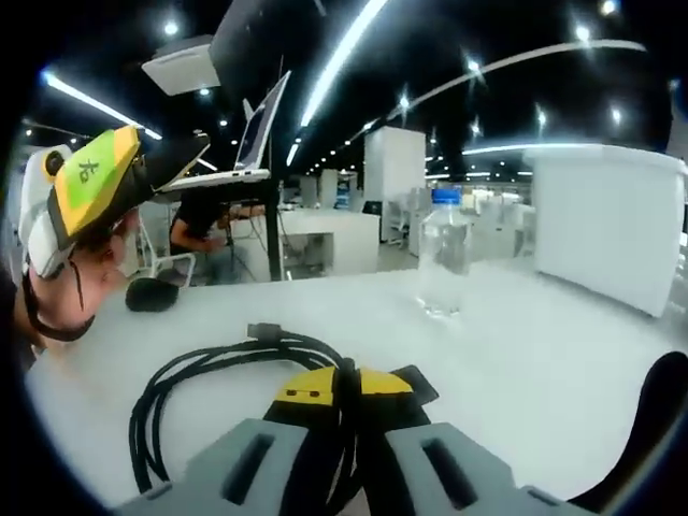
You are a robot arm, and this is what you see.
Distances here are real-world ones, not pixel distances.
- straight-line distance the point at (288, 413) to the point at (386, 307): 0.2 m
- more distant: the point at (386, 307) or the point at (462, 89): The point at (462, 89)
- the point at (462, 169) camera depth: 4.5 m
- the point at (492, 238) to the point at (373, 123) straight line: 3.5 m
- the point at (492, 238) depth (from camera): 2.2 m
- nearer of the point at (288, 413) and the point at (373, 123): The point at (288, 413)
